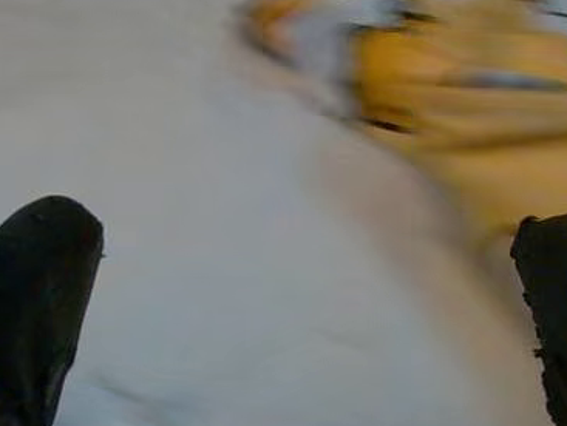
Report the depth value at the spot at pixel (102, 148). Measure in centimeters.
45.9 centimeters.

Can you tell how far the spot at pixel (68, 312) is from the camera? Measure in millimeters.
90 millimeters.

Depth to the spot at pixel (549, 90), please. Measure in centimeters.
30.3 centimeters.

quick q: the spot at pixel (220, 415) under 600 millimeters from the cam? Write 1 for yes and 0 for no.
1

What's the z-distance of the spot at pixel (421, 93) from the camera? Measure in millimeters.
331 millimeters.

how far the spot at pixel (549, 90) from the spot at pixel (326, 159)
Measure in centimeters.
15.7 centimeters.

